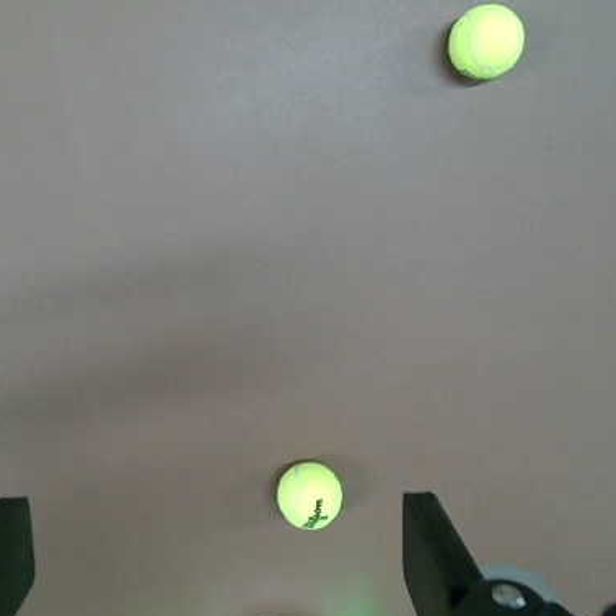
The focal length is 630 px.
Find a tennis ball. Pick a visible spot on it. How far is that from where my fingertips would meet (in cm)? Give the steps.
Where the fingertips would meet: at (218, 504), depth ≈ 16.4 cm
Tennis ball: at (486, 43), depth ≈ 56.4 cm
Forward = object depth - fingertip depth = 56.4 - 16.4 = 40.0 cm
Right of the fingertips ≈ 21.4 cm
Down from the fingertips ≈ -26.8 cm
Distance = sqrt(forward^2 + right^2 + down^2) = sqrt(40.0^2 + 21.4^2 + (-26.8)^2) = 52.7 cm
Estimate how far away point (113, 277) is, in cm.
64.7
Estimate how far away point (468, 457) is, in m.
0.69
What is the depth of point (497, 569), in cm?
72.1
